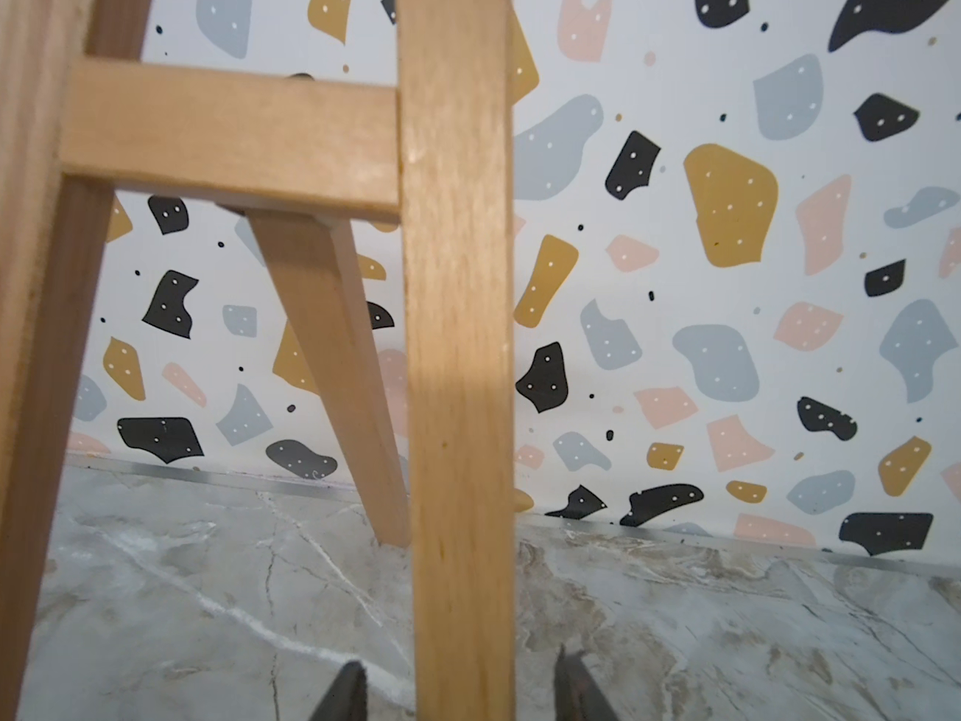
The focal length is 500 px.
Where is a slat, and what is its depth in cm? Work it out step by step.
Location: (234, 139)
Opposite edges: (64, 122), (397, 156)
Size in the image = √((397 − 64)² + (156 − 122)²) = 335 px
Real size ≈ 6.0 cm
Depth = focal length × real size / size in the image = 500 × 6.0 / 335 = 9.0 cm
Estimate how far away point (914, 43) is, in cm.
21.5
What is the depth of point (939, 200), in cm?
24.2
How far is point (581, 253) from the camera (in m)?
0.269
